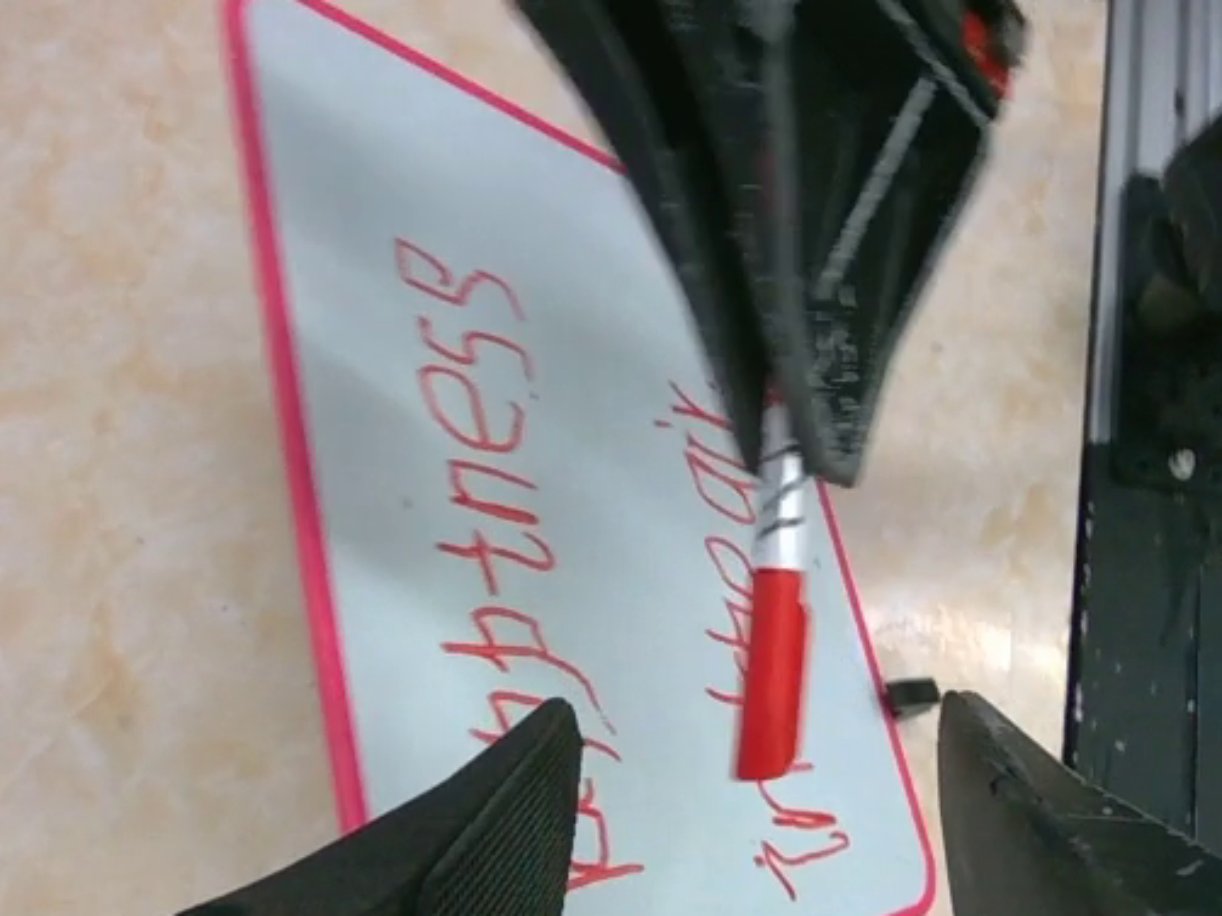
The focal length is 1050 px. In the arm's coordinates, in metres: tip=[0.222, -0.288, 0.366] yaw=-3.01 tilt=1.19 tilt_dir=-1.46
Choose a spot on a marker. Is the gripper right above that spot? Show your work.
Marker: pixel (776, 662)
Spot straight below the gripper: (744, 778)
Gap right in the picture ≈ 0.006 m
Gap up in the picture ≈ 0.022 m
Picture right, in the arm's axes = (cos(yaw), sin(yaw)) = (cos(-3.01), sin(-3.01)) = (-0.991, -0.131)
Picture up, in the arm's axes = (-sin(yaw), cos(yaw)) = (0.131, -0.991)
Move = gap right · picture right + gap up · picture up = 0.006 · (-0.991, -0.131) + 0.022 · (0.131, -0.991) = (-0.003, -0.023) m
New position = tip + move = (0.222, -0.288) + (-0.003, -0.023) = (0.219, -0.311) m
Length of the move = √((-0.003)² + (-0.023)²) = 0.023 m
Lined up (within 0.02 m)? 0.023 ≥ 0.02, so no
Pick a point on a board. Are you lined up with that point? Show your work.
Board: pixel (525, 496)
Spot straight below the gripper: (744, 778)
Gap right in the picture ≈ -0.070 m
Gap up in the picture ≈ 0.110 m
Picture right, in the arm's axes = (cos(yaw), sin(yaw)) = (cos(-3.01), sin(-3.01)) = (-0.991, -0.131)
Picture up, in the arm's axes = (-sin(yaw), cos(yaw)) = (0.131, -0.991)
Move = gap right · picture right + gap up · picture up = -0.070 · (-0.991, -0.131) + 0.110 · (0.131, -0.991) = (0.084, -0.100) m
New position = tip + move = (0.222, -0.288) + (0.084, -0.100) = (0.306, -0.388) m
Length of the move = √(0.084² + (-0.100)²) = 0.131 m
Lined up (within 0.02 m)? 0.131 ≥ 0.02, so no
